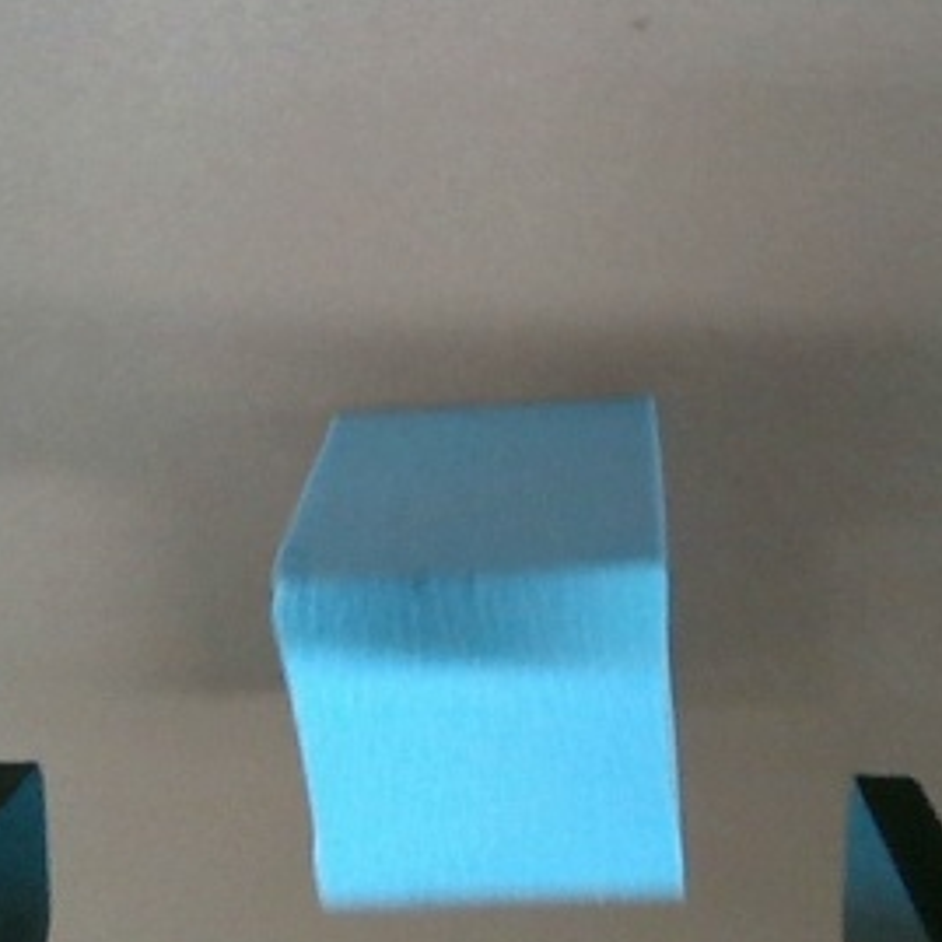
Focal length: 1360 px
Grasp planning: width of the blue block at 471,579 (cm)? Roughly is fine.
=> About 5 cm
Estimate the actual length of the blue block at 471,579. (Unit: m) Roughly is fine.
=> About 0.08 m
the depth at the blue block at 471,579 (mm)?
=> About 182 mm
